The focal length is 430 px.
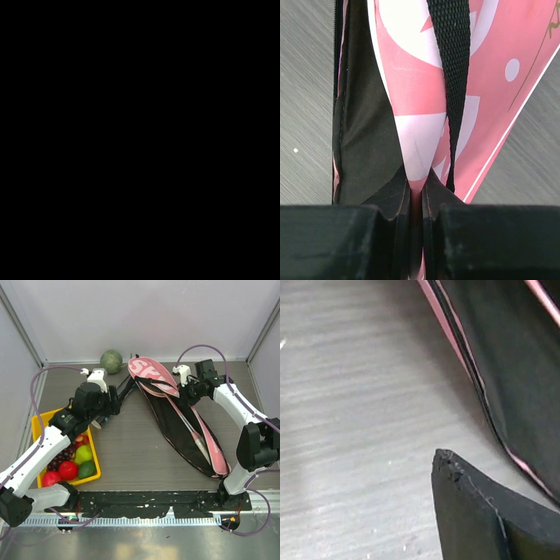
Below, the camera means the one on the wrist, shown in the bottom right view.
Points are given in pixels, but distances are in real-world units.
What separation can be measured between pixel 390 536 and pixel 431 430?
10.6cm

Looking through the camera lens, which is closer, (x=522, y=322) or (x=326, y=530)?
(x=326, y=530)

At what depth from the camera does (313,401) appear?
383mm

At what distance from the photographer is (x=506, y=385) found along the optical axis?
0.43 m

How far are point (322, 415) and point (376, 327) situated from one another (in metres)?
0.10

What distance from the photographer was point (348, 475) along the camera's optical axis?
387 mm

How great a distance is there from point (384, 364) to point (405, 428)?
64mm

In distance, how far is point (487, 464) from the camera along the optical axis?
1.448 feet

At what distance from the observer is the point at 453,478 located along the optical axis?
0.385ft

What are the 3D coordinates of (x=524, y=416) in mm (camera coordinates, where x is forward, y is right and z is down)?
(444, 101, -4)

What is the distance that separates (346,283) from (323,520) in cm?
22.3

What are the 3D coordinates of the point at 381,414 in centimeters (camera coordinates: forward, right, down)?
(40.6, -3.6, -0.6)

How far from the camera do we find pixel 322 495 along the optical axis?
0.38 meters

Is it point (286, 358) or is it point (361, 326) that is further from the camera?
point (361, 326)

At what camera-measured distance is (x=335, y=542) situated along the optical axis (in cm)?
37.6

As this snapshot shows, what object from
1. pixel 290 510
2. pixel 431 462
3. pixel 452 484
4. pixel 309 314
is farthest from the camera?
pixel 431 462

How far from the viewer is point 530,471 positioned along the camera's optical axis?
449 mm

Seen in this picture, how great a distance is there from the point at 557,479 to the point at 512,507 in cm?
38.3

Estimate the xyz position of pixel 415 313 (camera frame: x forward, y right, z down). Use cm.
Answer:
(43.1, -0.6, -10.6)

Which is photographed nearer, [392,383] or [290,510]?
[290,510]

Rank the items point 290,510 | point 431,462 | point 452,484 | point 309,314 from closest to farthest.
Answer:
point 452,484 < point 290,510 < point 309,314 < point 431,462

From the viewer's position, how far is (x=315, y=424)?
38.1cm

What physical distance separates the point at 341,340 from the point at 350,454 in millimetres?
107
